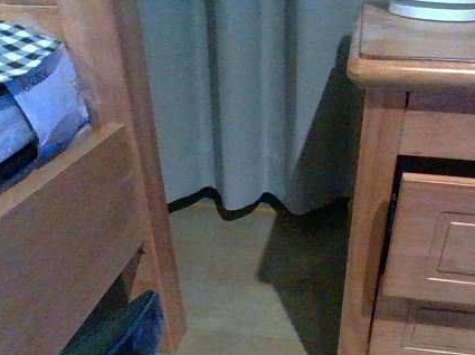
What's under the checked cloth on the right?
The checked cloth is on the left.
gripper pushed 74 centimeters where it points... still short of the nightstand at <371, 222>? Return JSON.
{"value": false}
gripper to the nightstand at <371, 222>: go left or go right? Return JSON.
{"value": "right"}
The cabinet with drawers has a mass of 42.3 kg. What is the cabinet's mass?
The cabinet's mass is 42.3 kg.
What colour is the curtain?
The curtain is greyish blue.
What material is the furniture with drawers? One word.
Wood
